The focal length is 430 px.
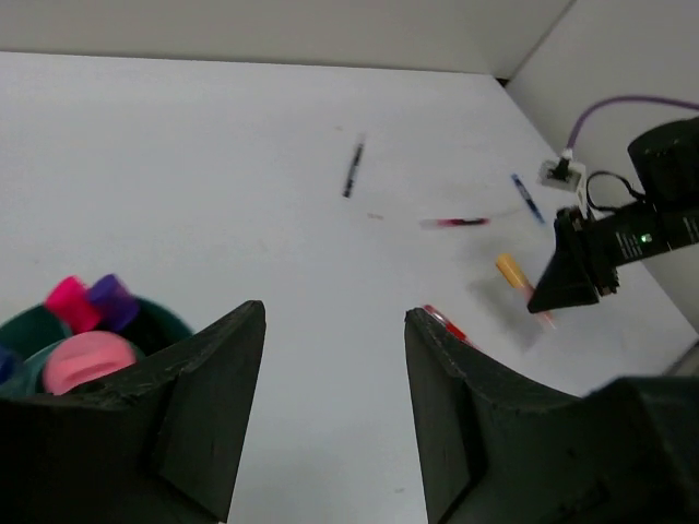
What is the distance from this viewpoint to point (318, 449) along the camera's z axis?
403 mm

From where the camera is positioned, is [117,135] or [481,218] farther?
[481,218]

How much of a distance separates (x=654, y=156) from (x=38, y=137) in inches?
24.29

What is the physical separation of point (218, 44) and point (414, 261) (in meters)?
0.416

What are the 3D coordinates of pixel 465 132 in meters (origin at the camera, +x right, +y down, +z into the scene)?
(0.221, -0.253, 0.814)

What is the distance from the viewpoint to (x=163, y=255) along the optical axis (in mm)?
439

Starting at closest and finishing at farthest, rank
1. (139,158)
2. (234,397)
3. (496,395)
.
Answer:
(496,395), (234,397), (139,158)

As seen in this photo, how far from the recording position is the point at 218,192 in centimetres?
51.0

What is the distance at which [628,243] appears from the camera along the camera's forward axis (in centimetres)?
44.3

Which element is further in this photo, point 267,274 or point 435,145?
point 435,145

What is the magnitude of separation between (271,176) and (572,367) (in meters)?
0.493

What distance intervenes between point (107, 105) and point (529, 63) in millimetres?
896

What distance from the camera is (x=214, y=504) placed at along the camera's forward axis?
0.100 m

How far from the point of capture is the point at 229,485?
113 millimetres

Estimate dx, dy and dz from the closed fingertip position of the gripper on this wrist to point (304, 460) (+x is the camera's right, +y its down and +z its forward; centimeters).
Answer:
(-3.6, 16.2, 24.3)

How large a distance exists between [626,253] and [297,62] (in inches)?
22.12

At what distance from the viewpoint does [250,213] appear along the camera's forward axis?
51.2cm

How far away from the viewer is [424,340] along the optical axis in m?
0.110

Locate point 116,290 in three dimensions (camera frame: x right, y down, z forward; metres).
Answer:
(-0.158, 0.017, 0.288)

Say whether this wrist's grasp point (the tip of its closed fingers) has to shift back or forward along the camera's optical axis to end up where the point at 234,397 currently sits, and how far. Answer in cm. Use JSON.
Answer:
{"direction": "back", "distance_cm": 3.4}

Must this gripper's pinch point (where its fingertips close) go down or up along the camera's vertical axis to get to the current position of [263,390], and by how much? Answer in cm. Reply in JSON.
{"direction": "down", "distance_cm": 10.3}

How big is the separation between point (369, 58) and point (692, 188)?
0.566 m

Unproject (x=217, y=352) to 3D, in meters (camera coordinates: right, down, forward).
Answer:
(-0.031, 0.020, 0.101)

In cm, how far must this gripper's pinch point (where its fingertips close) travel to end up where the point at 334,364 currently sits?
31.9

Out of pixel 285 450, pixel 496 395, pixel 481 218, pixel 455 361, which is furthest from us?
pixel 481 218

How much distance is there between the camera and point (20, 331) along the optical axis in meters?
0.277
